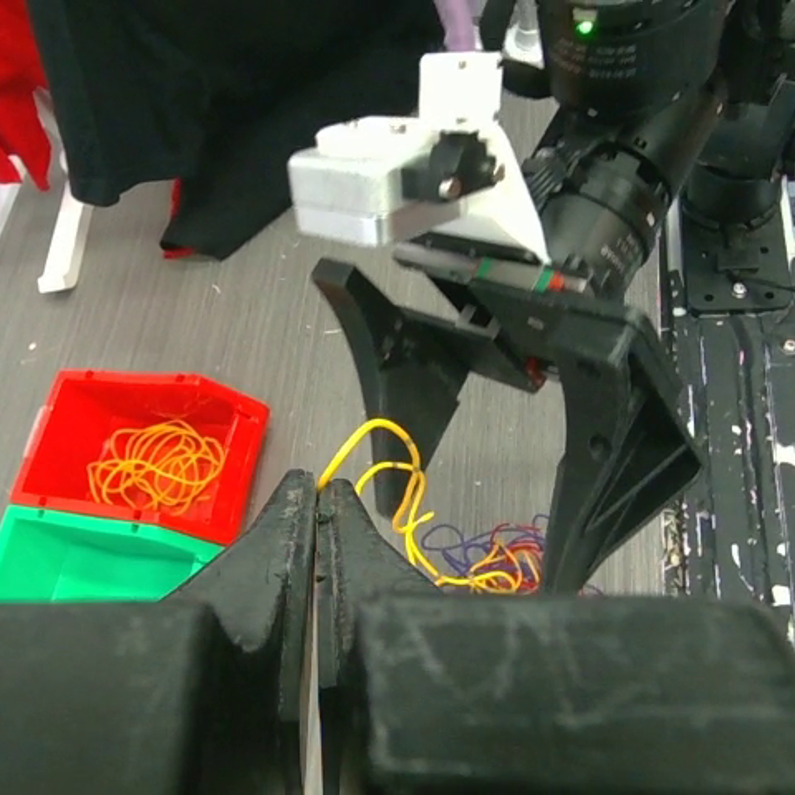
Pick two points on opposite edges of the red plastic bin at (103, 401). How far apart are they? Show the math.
Real size ≈ 18.9 cm
Opposite edges: (35, 425), (254, 469)
Size in the image = sqrt((254 - 35)^2 + (469 - 425)^2) = 223 px
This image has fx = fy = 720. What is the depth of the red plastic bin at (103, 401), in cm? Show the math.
Distance = focal length * real size / size in the image = 720 * 18.9 / 223 = 61.0 cm
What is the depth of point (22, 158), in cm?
70.1
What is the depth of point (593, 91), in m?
0.232
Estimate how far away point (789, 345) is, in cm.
50.7
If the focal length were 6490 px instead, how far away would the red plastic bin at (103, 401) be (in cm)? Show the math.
Distance = focal length * real size / size in the image = 6490 * 18.9 / 223 = 550.0 cm
